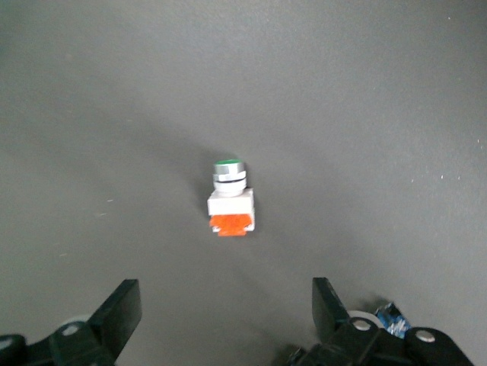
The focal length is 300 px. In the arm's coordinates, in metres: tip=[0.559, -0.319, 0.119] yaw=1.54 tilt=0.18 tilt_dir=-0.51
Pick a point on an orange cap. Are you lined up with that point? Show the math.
Orange cap: at (230, 206)
Where the gripper would land: (242, 230)
Offset right in the picture ~ -0.010 m
Offset up in the picture ~ 0.022 m
Picture right, in the arm's axes = (cos(yaw), sin(yaw)) = (cos(1.54), sin(1.54)) = (0.031, 1.000)
Picture up, in the arm's axes = (-sin(yaw), cos(yaw)) = (-1.000, 0.031)
Move = offset right * picture right + offset up * picture up = -0.010 * (0.031, 1.000) + 0.022 * (-1.000, 0.031) = (-0.022, -0.009) m
Goal = tip + move = (0.559, -0.319) + (-0.022, -0.009) = (0.537, -0.328) m
Length of the move = sqrt((-0.022)**2 + (-0.009)**2) = 0.024 m
Lined up (within 0.02 m)? 0.024 >= 0.02, so no
